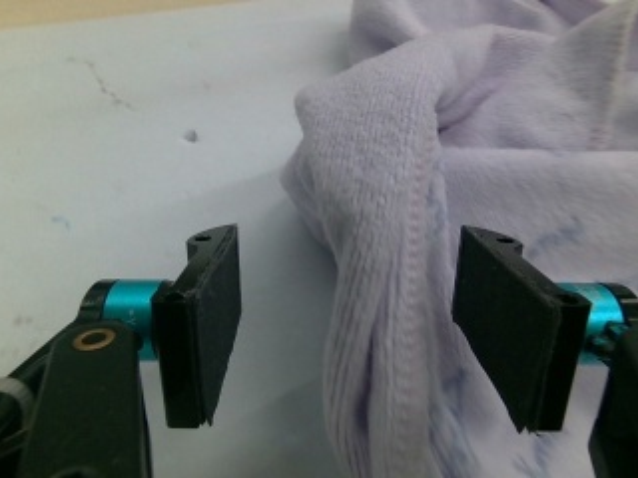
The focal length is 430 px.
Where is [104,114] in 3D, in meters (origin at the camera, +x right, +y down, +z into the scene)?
(-0.086, -0.050, 0.170)

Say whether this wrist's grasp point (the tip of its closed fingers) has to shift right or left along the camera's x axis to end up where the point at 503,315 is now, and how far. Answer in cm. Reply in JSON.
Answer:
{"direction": "right", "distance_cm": 2.9}

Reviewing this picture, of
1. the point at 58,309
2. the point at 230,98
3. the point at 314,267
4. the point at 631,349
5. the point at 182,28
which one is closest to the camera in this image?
the point at 631,349

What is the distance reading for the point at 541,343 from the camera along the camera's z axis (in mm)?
71

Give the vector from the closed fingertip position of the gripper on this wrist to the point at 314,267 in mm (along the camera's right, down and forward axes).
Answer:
(-8, 2, 33)

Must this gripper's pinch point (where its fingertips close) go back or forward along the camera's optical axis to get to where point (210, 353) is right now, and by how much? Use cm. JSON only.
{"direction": "back", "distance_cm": 3.7}

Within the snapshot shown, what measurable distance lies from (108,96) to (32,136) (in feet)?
0.113

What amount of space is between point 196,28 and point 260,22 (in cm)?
3.5

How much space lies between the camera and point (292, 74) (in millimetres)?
209

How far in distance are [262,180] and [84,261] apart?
2.66 inches

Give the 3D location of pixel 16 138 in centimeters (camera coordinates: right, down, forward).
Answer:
(-11.1, -3.7, 15.4)

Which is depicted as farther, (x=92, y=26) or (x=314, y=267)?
(x=92, y=26)

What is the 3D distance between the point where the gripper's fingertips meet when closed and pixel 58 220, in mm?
96

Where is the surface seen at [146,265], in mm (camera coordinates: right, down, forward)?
(-54, 9, 135)

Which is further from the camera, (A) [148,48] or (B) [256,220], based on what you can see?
(A) [148,48]

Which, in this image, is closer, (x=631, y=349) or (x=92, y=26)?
(x=631, y=349)

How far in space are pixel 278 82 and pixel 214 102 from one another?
0.034 meters

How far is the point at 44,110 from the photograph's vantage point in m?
0.165

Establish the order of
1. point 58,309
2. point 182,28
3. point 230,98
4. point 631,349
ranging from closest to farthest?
point 631,349 → point 58,309 → point 230,98 → point 182,28

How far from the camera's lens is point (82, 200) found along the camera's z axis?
144mm

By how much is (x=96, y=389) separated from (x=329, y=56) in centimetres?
20.6

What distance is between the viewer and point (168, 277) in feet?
0.439

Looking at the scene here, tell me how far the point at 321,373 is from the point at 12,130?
143 millimetres

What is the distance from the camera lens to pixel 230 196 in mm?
158

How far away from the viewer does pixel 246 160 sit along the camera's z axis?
170mm

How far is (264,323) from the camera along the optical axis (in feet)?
0.431

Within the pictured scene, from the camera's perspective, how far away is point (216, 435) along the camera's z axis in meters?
0.110
